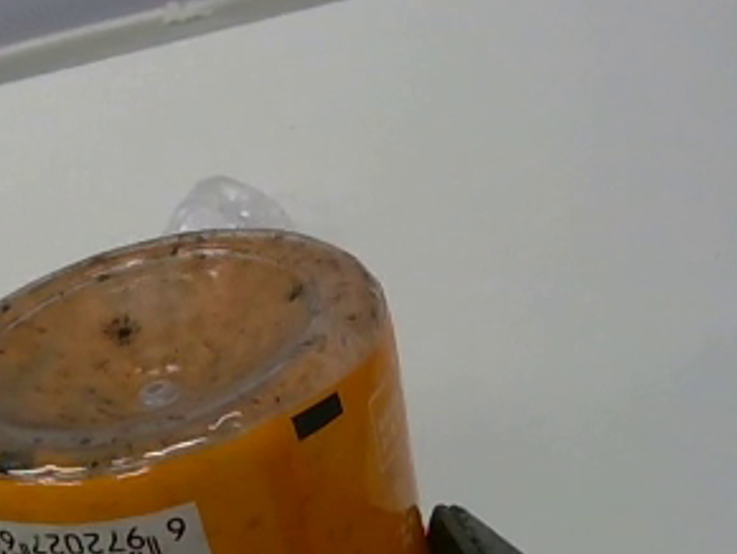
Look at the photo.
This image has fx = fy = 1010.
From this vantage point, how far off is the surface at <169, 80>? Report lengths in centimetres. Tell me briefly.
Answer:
Roughly 63.4 cm.
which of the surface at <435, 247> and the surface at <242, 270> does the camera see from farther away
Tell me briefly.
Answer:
I think the surface at <435, 247>.
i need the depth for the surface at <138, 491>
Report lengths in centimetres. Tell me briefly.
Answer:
Close to 9.7 cm.
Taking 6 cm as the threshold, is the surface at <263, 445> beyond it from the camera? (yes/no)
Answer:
yes
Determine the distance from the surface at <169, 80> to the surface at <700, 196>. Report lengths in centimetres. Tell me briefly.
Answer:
I get 32.4 cm.
